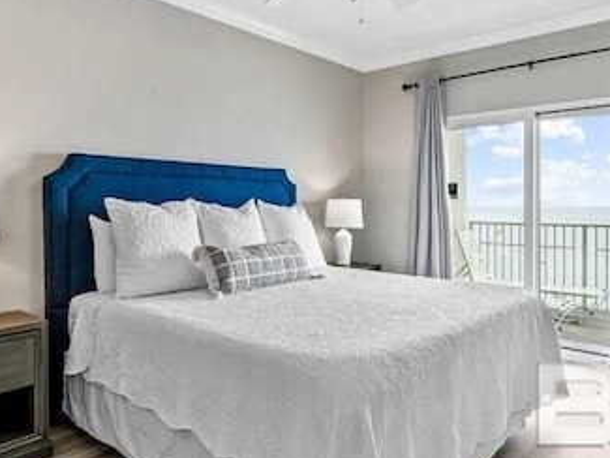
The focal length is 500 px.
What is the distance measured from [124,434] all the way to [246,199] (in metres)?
1.92

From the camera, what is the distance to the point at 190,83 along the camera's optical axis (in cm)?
354

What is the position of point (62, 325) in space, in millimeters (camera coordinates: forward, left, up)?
(2807, 1345, -532)

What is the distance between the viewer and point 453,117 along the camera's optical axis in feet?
14.7

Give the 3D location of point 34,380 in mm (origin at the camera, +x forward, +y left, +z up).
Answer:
(2391, 1272, -707)

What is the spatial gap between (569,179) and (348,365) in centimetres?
327

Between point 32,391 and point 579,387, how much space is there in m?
3.28

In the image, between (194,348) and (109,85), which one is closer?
(194,348)

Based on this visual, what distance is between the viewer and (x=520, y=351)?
7.86 feet

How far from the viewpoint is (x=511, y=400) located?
2322 mm

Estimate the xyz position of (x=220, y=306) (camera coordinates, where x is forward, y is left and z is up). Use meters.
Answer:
(2.36, 0.40, -0.36)

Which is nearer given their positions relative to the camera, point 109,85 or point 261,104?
point 109,85

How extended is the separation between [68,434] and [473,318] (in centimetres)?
219

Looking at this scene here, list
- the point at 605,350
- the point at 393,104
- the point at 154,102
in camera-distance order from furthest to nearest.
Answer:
the point at 393,104, the point at 605,350, the point at 154,102

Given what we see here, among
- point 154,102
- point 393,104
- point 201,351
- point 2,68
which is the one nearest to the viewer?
point 201,351

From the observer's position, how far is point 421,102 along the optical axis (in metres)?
4.57

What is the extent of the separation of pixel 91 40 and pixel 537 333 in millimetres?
3035

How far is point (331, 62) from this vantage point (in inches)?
187

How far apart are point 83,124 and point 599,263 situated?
13.7 ft

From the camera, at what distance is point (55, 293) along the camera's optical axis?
2820 mm

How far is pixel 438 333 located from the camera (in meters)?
1.88

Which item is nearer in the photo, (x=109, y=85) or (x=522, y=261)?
(x=109, y=85)

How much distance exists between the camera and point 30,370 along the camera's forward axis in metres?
2.38
